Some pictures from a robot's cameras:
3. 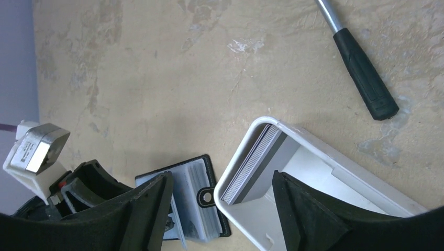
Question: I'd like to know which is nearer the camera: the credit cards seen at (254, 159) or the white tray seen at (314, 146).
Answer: The white tray.

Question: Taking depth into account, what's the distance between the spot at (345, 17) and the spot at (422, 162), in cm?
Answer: About 13.4cm.

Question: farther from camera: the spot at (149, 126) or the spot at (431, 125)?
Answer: The spot at (149, 126).

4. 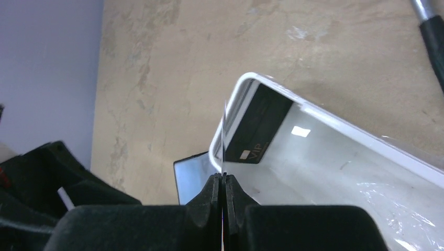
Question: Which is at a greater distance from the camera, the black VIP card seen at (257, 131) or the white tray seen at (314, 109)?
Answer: The black VIP card.

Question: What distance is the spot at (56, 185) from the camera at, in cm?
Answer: About 23.9cm.

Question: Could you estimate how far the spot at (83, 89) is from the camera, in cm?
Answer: About 66.3cm.

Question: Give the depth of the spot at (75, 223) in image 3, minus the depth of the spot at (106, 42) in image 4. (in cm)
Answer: -55.5cm.

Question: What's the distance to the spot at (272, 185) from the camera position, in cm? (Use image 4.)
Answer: About 25.1cm.

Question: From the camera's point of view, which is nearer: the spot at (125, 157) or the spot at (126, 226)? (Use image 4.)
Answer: The spot at (126, 226).

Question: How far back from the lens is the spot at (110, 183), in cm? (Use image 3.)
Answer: About 28.1cm.

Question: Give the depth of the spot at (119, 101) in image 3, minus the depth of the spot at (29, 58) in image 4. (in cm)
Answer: -18.2cm.

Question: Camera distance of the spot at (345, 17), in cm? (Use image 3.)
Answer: About 19.6cm.

